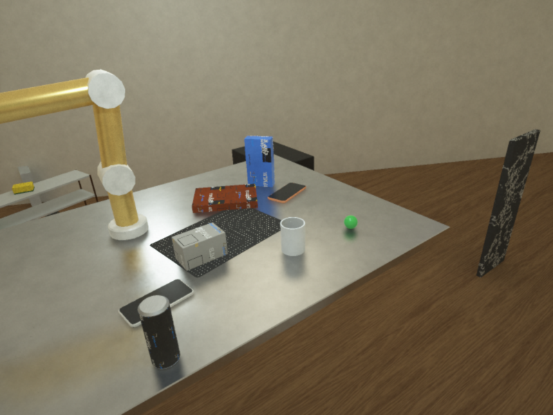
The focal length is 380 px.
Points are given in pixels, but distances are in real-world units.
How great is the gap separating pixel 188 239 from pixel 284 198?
0.437 meters

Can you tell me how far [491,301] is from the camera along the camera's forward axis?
2148 mm

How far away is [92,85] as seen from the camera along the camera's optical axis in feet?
3.025

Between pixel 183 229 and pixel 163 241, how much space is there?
7.8cm

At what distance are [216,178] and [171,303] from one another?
749 millimetres

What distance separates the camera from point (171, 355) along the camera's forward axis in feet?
2.260

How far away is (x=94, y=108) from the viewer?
3.204 ft

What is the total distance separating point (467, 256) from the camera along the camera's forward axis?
2.536 metres

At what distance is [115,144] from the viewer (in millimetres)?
1013

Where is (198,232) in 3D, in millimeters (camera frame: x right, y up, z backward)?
(-206, -65, -1001)

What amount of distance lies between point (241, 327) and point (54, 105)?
688 millimetres

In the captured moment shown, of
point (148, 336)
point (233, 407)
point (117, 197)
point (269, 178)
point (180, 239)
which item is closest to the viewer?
point (148, 336)

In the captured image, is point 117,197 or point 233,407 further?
point 233,407

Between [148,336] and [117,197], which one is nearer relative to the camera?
[148,336]

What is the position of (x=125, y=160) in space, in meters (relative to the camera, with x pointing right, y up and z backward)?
(-0.422, 0.130, -1.057)

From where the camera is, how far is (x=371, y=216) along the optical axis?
1185 mm

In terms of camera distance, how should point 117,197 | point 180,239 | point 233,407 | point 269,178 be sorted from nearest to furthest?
point 180,239
point 117,197
point 269,178
point 233,407

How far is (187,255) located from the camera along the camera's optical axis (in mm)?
949

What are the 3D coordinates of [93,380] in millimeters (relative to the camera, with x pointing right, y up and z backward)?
(-329, -311, -681)

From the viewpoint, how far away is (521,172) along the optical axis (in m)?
2.133

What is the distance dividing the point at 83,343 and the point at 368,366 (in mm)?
1397

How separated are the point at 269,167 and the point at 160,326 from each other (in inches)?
32.58

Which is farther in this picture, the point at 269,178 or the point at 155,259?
the point at 269,178
